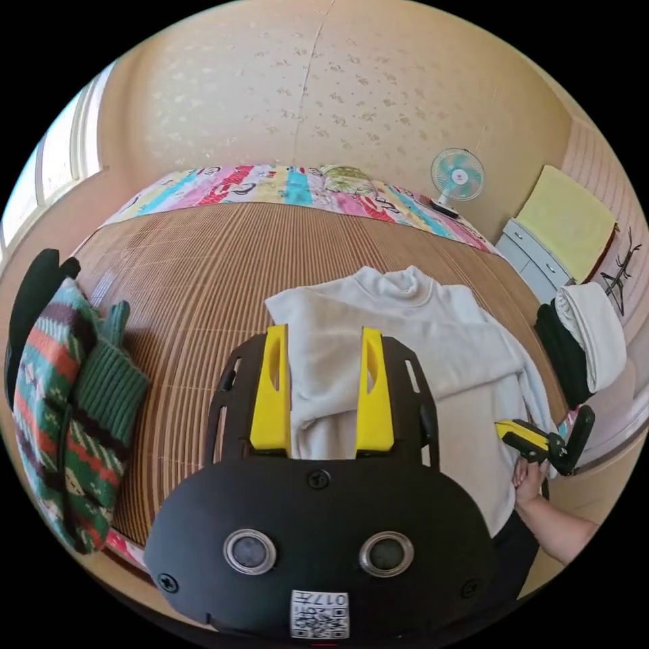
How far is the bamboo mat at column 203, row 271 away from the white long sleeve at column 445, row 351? 52.9 cm
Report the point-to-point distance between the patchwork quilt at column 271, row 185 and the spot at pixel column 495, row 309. 111.3 cm
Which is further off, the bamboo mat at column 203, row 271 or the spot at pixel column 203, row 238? The spot at pixel column 203, row 238
